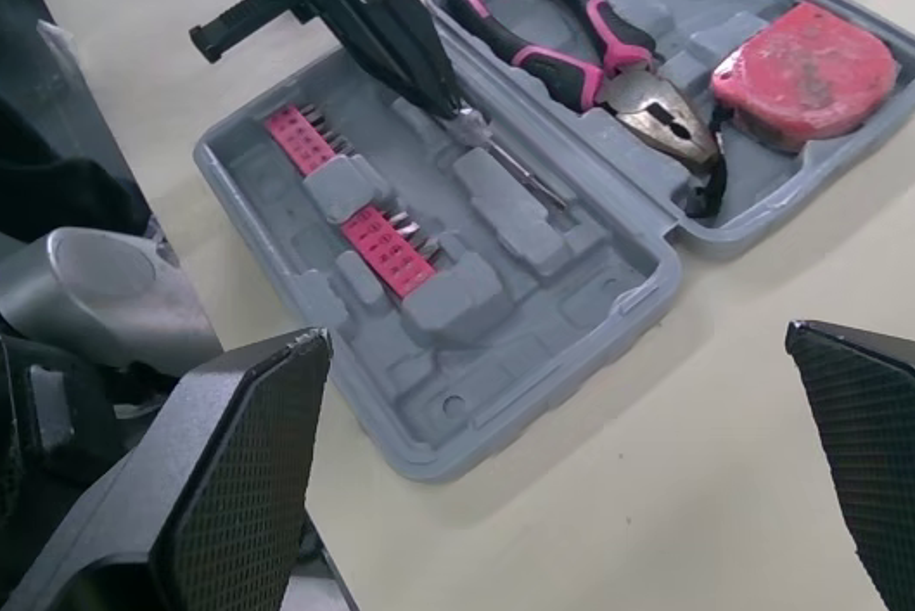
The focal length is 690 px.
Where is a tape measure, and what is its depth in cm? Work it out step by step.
Location: (799, 52)
Endpoints: (745, 130), (866, 31)
Apparent span = sqrt((866 - 745)^2 + (130 - 31)^2) = 156 px
True span ≈ 5.9 cm
Distance = focal length * true span / apparent span = 690 * 5.9 / 156 = 26.1 cm
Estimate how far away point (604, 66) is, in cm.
28.7
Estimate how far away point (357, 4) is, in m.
0.261
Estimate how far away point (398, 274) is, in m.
0.255
